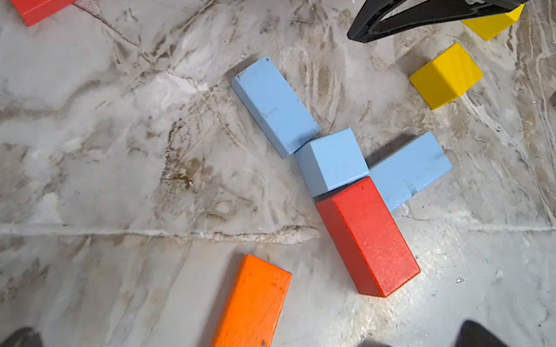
**How much more distant from the viewpoint is the spot at (444, 269) than the spot at (361, 247)?
1. 97 mm
2. 46 mm
3. 206 mm
4. 436 mm**
2. 46 mm

**how far apart the spot at (219, 293) and the spot at (126, 273)
1. 25 mm
2. 54 mm**
2. 54 mm

**Where along the depth axis is the spot at (333, 221), counting from the camera?
1. 725 mm
2. 1209 mm
3. 435 mm
4. 261 mm**
4. 261 mm

**Along the viewing direction, how far away is the spot at (205, 330)?
1. 244 mm
2. 139 mm
3. 79 mm**
1. 244 mm

**What distance separates the spot at (126, 273) from the camera?
1. 425 mm
2. 237 mm**
2. 237 mm

